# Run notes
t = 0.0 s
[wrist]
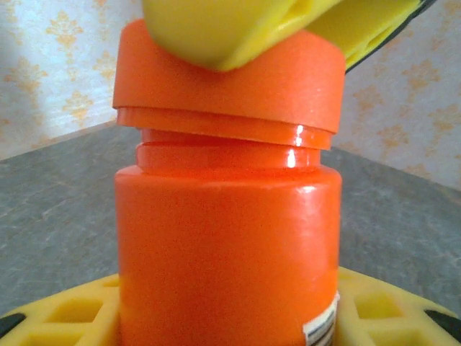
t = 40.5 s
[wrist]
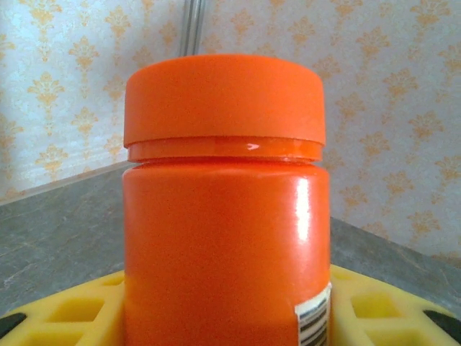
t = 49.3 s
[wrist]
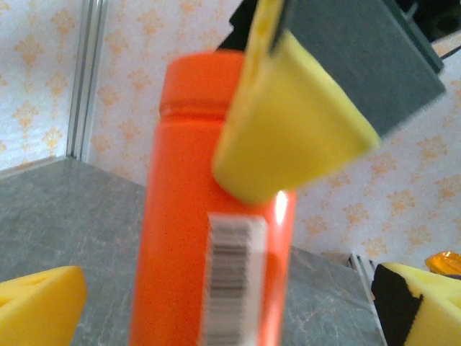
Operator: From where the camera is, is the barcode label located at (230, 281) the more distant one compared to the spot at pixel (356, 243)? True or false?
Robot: False
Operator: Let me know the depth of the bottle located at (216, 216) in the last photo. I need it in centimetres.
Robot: About 8.1 cm
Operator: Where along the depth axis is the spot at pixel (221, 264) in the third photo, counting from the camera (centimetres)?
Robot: About 8.0 cm
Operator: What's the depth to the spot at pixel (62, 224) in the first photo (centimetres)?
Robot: About 31.4 cm
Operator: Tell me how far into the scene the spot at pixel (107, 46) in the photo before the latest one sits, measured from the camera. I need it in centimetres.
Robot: About 53.9 cm
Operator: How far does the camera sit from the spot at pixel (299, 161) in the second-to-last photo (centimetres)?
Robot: About 6.1 cm
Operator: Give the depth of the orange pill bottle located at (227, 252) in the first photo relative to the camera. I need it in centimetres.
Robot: About 5.0 cm
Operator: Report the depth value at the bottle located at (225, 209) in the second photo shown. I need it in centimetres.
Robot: About 5.1 cm
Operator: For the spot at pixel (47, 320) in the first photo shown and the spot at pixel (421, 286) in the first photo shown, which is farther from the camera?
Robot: The spot at pixel (421, 286) in the first photo shown
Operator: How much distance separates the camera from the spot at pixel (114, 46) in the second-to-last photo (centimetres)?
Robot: About 55.1 cm
